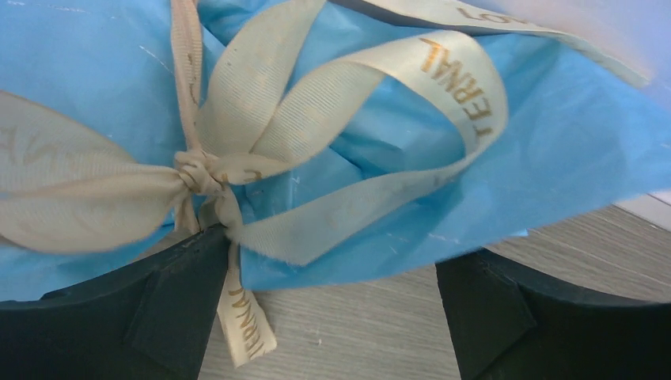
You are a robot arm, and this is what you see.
left/right shift for the ribbon @ (237, 159) (cm; positive means left): 3.0
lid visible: False.
